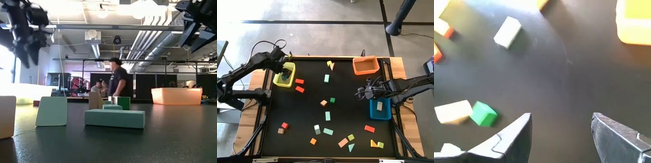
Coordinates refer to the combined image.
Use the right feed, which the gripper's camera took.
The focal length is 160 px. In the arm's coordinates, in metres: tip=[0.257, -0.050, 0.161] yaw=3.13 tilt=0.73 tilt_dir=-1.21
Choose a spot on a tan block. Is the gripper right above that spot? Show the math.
Tan block: at (453, 111)
Spot straight below the gripper: (588, 134)
Gap right in the picture ≈ -0.264 m
Gap up in the picture ≈ 0.046 m
Picture right, in the arm's axes = (cos(yaw), sin(yaw)) = (cos(3.13), sin(3.13)) = (-1.000, 0.012)
Picture up, in the arm's axes = (-sin(yaw), cos(yaw)) = (-0.012, -1.000)
Move = gap right × picture right + gap up × picture up = -0.264 × (-1.000, 0.012) + 0.046 × (-0.012, -1.000) = (0.263, -0.049) m
Goal = tip + move = (0.257, -0.050) + (0.263, -0.049) = (0.520, -0.099) m
Length of the move = √(0.263² + (-0.049)²) = 0.268 m
Lined up (within 0.02 m)? 0.268 ≥ 0.02, so no
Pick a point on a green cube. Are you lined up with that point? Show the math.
Green cube: at (483, 114)
Spot straight below the gripper: (588, 134)
Gap right in the picture ≈ -0.181 m
Gap up in the picture ≈ 0.035 m
Picture right, in the arm's axes = (cos(yaw), sin(yaw)) = (cos(3.13), sin(3.13)) = (-1.000, 0.012)
Picture up, in the arm's axes = (-sin(yaw), cos(yaw)) = (-0.012, -1.000)
Move = gap right × picture right + gap up × picture up = -0.181 × (-1.000, 0.012) + 0.035 × (-0.012, -1.000) = (0.181, -0.037) m
Goal = tip + move = (0.257, -0.050) + (0.181, -0.037) = (0.438, -0.087) m
Length of the move = √(0.181² + (-0.037)²) = 0.185 m
Lined up (within 0.02 m)? 0.185 ≥ 0.02, so no
